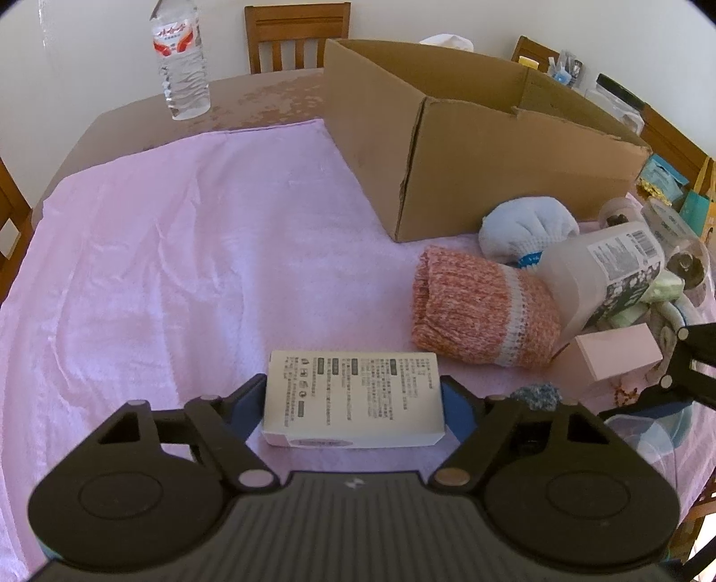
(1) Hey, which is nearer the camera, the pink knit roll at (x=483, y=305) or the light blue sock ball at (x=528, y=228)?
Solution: pink knit roll
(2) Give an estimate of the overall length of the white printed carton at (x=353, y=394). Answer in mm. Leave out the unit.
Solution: 69
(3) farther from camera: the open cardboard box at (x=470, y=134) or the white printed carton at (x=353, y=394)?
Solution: open cardboard box
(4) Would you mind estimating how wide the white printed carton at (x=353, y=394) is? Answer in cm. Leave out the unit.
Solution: 3.8
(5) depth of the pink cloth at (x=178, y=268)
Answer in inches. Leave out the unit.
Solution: 7.4
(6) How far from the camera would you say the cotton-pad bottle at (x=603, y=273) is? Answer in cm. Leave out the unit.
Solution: 13.3
